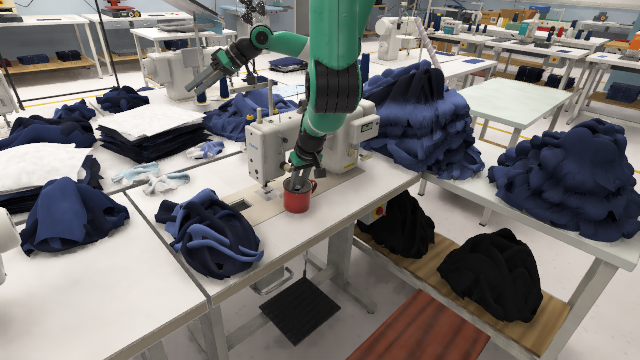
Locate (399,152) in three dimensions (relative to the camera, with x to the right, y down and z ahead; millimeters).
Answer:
(294, -102, 1236)

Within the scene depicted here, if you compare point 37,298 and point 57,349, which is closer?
point 57,349

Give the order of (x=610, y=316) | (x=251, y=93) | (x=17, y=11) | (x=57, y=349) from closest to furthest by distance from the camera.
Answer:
(x=57, y=349) < (x=251, y=93) < (x=610, y=316) < (x=17, y=11)

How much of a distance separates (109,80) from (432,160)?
16.574 feet

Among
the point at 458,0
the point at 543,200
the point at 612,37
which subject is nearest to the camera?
the point at 543,200

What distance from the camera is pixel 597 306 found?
168.5 centimetres

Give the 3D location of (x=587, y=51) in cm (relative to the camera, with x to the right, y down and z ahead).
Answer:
(313.6, -150.6, 391.6)

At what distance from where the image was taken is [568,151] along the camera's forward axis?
97.9cm

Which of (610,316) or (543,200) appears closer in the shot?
(543,200)

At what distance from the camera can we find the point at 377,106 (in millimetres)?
1351

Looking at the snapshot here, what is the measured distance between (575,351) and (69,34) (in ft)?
21.68

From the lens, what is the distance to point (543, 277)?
184.0 cm

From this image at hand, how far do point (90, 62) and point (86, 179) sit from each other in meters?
4.75

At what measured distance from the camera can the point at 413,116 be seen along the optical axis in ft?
4.00

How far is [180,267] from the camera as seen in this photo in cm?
78.7

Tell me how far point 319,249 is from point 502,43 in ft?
12.57

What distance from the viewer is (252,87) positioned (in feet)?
3.61

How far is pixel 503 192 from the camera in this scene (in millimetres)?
1099

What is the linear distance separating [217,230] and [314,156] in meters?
0.31

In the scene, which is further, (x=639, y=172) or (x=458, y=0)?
(x=458, y=0)

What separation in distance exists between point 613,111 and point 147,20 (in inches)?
262.75

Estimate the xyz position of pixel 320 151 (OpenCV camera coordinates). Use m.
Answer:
(0.001, -0.072, 0.841)

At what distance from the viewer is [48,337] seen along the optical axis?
0.62 metres
